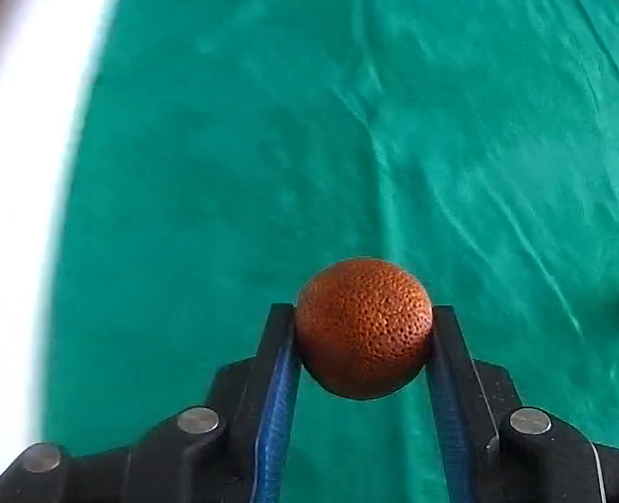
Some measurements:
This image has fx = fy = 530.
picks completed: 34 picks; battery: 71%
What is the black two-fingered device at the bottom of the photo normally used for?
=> Gripping and picking up objects
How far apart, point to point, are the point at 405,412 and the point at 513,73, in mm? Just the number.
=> 268
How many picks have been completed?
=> 34 picks
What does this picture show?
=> A two-fingered gripper is holding a round, dimpled, orange-brown object above a wrinkled green cloth.
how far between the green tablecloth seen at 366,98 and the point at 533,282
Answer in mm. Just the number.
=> 156
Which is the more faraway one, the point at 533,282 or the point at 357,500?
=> point at 533,282
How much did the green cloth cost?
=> Can't tell from the photo
